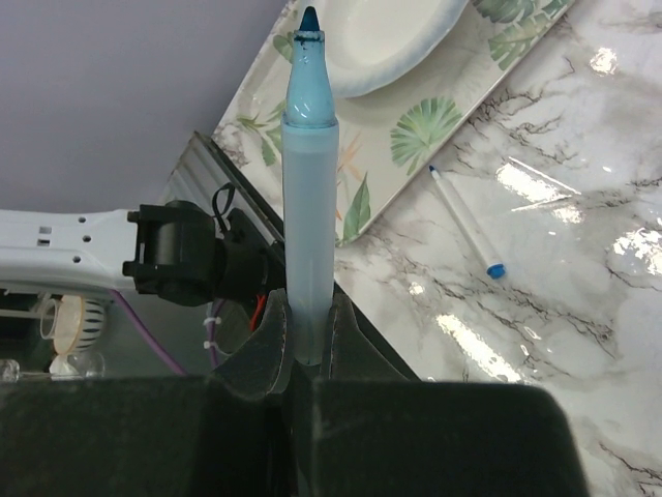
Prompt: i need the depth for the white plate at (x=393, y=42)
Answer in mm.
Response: 377mm

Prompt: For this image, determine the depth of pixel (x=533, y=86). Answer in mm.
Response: 310mm

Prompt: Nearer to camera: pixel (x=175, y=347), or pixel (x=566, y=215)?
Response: Pixel (x=566, y=215)

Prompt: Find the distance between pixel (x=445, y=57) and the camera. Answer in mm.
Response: 356mm

